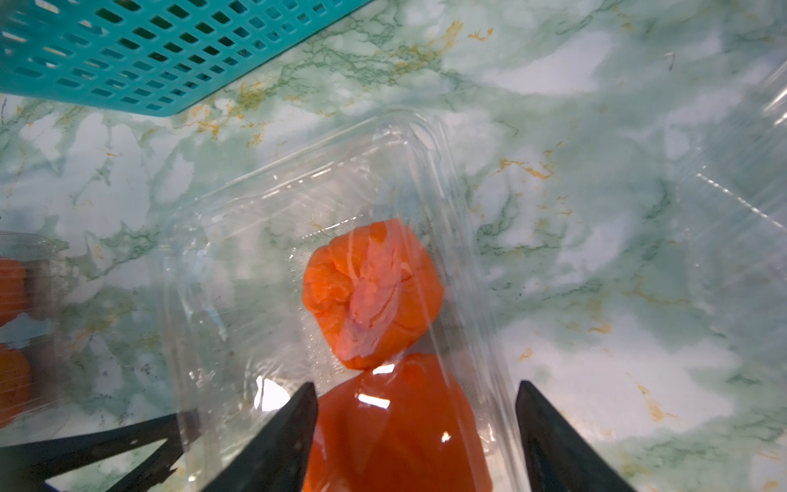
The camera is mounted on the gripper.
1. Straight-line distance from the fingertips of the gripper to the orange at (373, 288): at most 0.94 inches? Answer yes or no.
no
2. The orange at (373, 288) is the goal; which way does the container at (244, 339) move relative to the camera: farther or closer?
closer
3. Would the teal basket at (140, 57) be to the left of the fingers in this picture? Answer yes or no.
yes
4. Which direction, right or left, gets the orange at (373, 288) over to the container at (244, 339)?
left
